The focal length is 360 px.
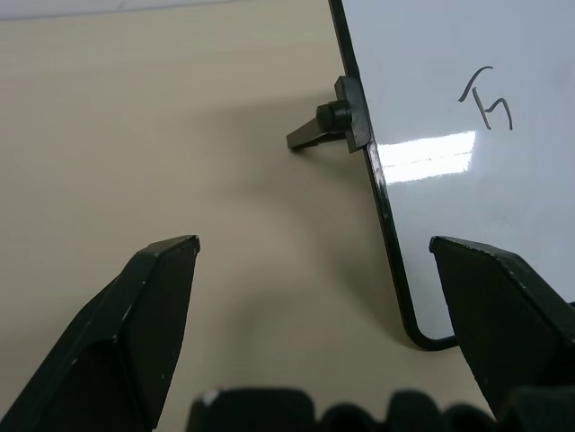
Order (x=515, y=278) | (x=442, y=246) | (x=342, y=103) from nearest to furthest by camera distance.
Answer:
1. (x=515, y=278)
2. (x=442, y=246)
3. (x=342, y=103)

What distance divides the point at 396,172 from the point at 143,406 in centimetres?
13.1

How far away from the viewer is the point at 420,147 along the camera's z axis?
15.9 cm

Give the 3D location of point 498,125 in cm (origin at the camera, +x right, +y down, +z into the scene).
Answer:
(9.6, -4.2, 16.1)

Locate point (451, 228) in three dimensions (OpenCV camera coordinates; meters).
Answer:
(0.072, 0.005, 0.156)

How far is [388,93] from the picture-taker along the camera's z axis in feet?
0.521

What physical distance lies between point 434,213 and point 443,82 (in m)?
0.061

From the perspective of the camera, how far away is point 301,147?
0.224 meters

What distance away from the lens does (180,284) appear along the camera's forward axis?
0.088 m

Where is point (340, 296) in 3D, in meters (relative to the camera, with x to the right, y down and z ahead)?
(0.026, 0.039, 0.178)

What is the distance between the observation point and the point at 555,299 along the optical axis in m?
0.066

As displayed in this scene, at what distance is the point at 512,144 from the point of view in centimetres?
16.0

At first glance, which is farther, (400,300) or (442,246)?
(400,300)

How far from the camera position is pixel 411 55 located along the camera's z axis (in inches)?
6.33

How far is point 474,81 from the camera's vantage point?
161 mm

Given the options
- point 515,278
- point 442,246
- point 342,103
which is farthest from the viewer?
point 342,103

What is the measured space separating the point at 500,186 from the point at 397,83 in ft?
0.217

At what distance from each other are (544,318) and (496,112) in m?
0.129

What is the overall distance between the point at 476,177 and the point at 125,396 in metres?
0.157

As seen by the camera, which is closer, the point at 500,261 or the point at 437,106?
the point at 500,261

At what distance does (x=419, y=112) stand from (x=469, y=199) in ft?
0.149

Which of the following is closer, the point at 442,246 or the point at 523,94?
the point at 442,246

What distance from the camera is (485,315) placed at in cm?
7.8
